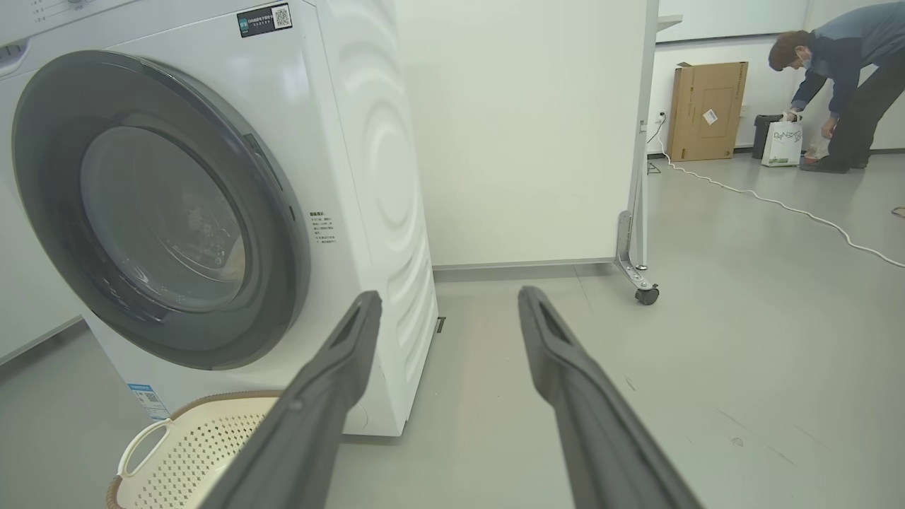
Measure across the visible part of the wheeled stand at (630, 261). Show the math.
Actual size: about 26.3 cm
Edges: (618, 225), (646, 304)
Size in the image = sqrt((646 - 618)^2 + (304 - 225)^2) = 84 px
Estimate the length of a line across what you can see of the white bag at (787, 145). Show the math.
Actual size: about 22.4 cm
Edges: (766, 141), (801, 148)
Size in the image = sqrt((801 - 766)^2 + (148 - 141)^2) = 36 px
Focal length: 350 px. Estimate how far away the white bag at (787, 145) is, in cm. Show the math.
Depth = focal length * actual size / size in the image = 350 * 22.4 / 36 = 217.8 cm
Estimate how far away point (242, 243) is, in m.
0.532
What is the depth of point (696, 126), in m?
2.597
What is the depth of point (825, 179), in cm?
191.0
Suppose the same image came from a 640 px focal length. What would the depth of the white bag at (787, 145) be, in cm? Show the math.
Depth = focal length * actual size / size in the image = 640 * 22.4 / 36 = 398.2 cm
